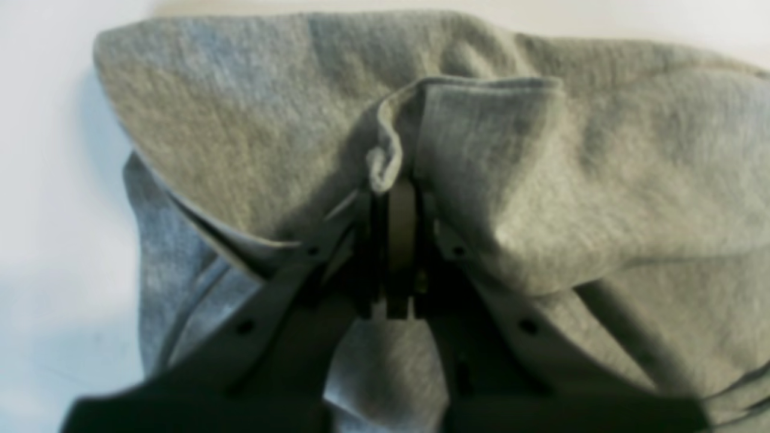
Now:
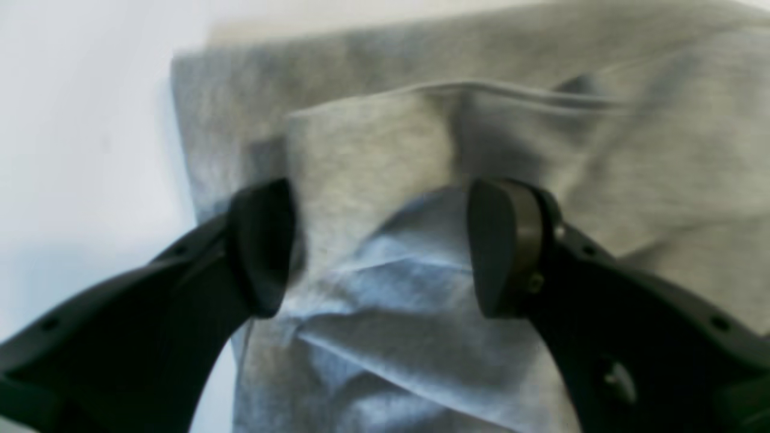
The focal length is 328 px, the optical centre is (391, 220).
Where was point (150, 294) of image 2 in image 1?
on the gripper
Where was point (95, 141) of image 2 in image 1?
out of view
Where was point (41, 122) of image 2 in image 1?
out of view
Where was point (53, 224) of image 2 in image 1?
out of view
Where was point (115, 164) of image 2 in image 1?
out of view
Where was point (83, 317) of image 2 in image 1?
on the gripper
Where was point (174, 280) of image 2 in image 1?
on the gripper
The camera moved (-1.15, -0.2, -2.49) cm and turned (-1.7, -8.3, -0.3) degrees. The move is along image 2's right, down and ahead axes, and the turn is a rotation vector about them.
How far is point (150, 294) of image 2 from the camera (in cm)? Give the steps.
In image 1: it moves with the camera, so can't triangulate
Estimated depth ≈ 6.0 cm
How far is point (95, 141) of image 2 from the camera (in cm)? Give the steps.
In image 1: out of view, so can't triangulate
Estimated depth ≈ 14.4 cm
